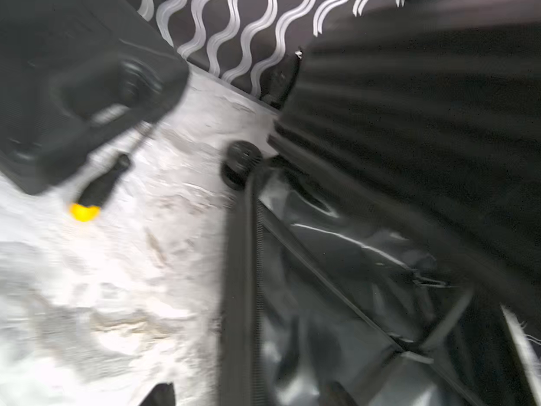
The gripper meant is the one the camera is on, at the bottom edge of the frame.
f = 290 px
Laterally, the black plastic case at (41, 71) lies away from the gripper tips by 0.192 meters left.
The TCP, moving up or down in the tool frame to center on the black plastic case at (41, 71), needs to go 0.097 meters up.
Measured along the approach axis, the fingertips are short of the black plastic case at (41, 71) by 0.239 meters.
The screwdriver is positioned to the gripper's left.
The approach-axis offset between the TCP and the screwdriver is 0.214 meters.
